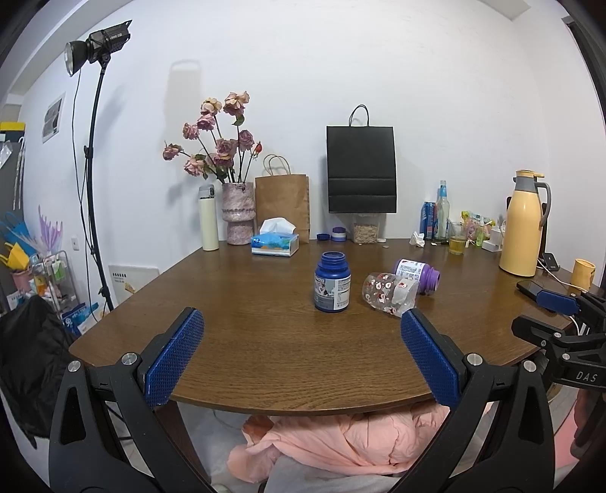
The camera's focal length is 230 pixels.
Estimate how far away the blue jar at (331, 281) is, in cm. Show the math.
Actual span ≈ 6.1 cm
Opposite edges: (314, 281), (350, 282)
Span in pixels = √((350 − 314)² + (282 − 281)²) = 36 px
Depth = focal length × actual span ÷ span in pixels = 230 × 6.1 ÷ 36 = 39.0 cm
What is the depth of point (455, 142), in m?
0.846
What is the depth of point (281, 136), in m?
0.880
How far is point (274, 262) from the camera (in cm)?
67.2
